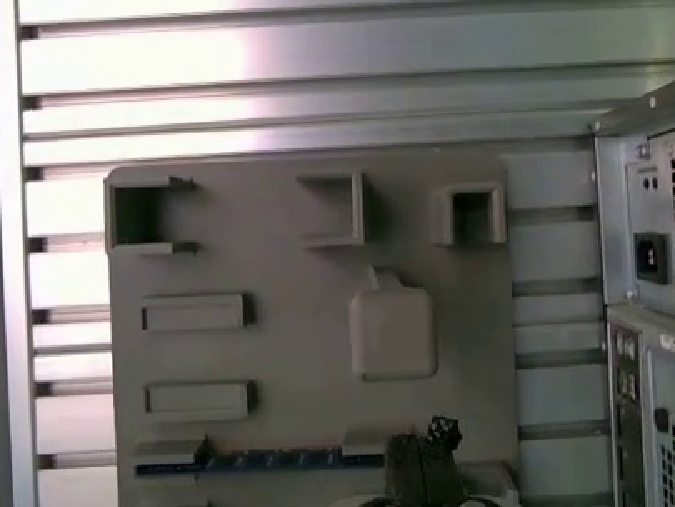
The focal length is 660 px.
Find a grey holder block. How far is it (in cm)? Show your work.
Position in the image: (469, 209)
Edge pixels: (434, 215), (504, 215)
Span in the image = 504 − 434 = 70 px
Actual span ≈ 3.4 cm
Depth = focal length × actual span ÷ span in the image = 660 × 3.4 ÷ 70 = 32.1 cm
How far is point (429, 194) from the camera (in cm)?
36.2
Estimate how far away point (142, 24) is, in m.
0.37
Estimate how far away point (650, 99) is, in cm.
28.5
